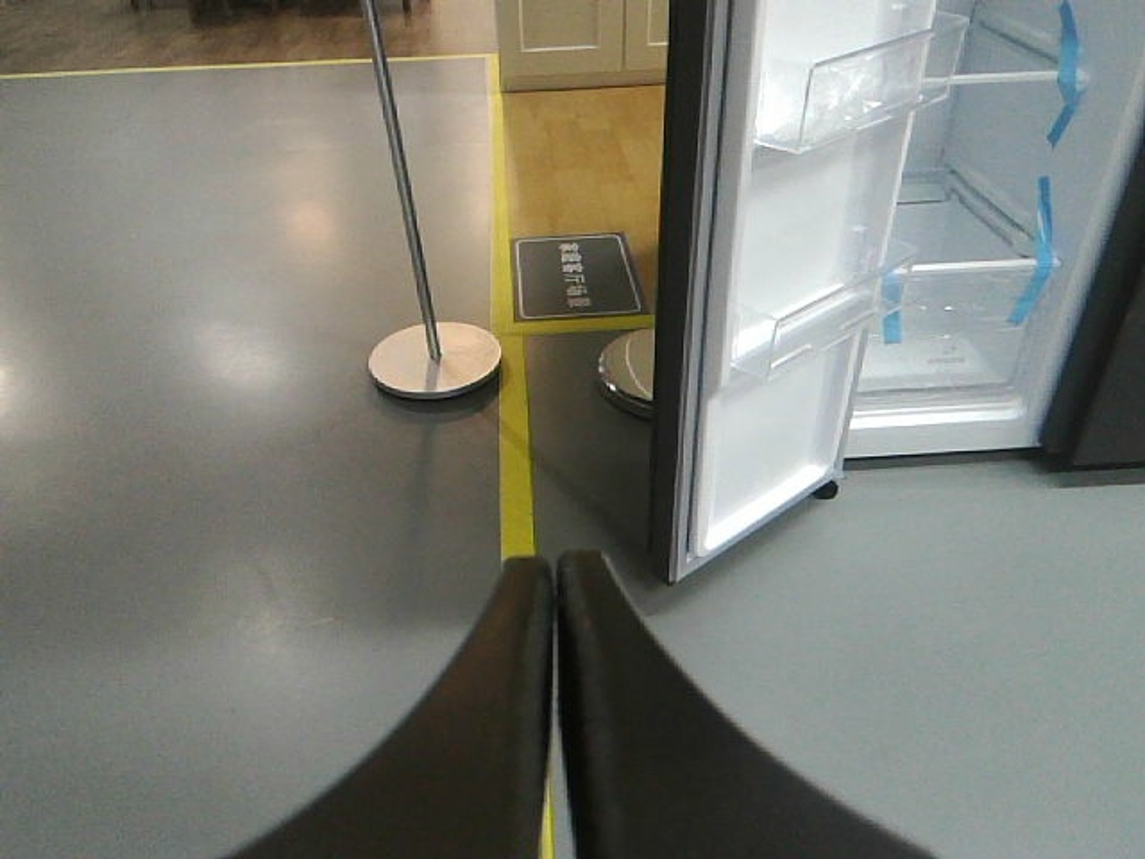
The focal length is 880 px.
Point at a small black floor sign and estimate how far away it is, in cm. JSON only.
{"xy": [569, 276], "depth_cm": 215.3}
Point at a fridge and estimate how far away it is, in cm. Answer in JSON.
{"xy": [829, 231], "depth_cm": 108.4}
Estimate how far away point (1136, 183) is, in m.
1.225
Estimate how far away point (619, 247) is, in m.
2.278
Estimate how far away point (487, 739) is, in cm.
7.4
